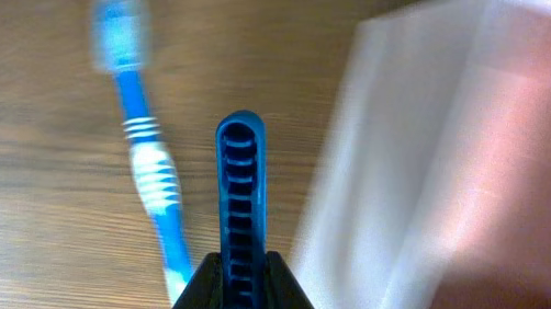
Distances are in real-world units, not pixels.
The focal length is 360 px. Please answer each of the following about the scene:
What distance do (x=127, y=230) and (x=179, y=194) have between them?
34mm

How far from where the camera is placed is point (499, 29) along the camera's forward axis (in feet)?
0.709

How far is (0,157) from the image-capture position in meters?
0.166

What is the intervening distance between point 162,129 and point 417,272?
0.181m

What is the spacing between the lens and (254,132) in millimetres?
80

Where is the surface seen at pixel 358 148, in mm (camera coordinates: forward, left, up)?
(213, -48, 4)

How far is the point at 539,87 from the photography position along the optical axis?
0.230 m

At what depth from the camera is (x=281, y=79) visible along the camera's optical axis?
0.629 ft

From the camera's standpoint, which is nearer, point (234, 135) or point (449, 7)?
point (234, 135)

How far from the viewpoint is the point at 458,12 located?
208mm

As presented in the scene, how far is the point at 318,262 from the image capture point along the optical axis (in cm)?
22.0

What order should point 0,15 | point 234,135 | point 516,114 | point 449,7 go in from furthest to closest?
1. point 516,114
2. point 449,7
3. point 0,15
4. point 234,135

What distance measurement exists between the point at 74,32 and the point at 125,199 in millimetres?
88

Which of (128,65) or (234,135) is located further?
(128,65)

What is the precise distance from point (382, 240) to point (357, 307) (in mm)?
46

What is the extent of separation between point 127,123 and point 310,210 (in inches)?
4.42

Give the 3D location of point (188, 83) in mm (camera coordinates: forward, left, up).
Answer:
(181, 45, 37)

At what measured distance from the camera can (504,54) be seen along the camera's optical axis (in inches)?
8.66

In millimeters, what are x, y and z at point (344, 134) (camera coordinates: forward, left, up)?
(207, -39, 12)

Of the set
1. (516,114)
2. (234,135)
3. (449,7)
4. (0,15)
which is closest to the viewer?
(234,135)

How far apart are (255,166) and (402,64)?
0.157 meters

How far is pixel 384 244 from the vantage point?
0.747ft

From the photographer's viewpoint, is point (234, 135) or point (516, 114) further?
point (516, 114)
